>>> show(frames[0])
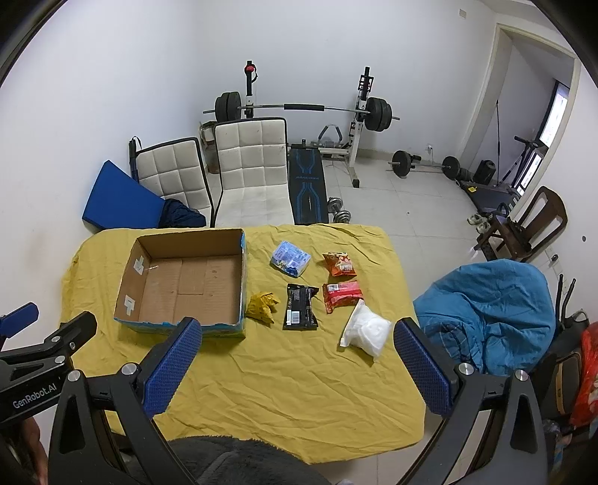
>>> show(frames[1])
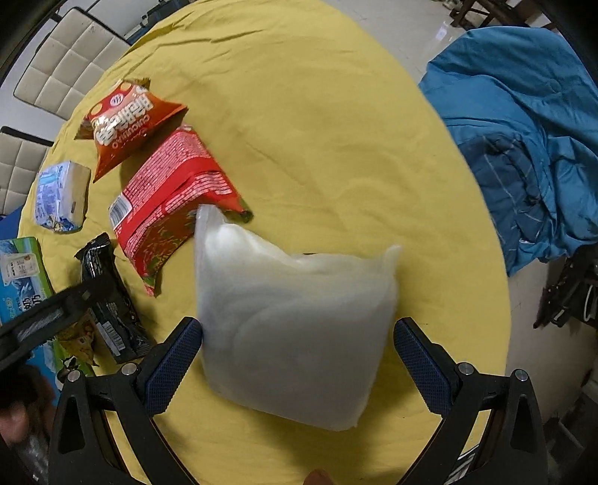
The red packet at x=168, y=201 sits 11.7 cm from the camera.
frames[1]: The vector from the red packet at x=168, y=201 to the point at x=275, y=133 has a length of 7.6 cm.
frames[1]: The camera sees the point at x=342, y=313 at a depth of 10.4 cm.
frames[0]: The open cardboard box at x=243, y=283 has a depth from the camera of 51.1 cm.
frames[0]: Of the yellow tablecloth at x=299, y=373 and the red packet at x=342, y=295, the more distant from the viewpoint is the red packet.
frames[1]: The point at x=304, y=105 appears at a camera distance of 12.0 cm.
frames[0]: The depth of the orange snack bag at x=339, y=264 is 61.8 cm.
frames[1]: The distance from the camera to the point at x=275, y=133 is 12.6 cm.
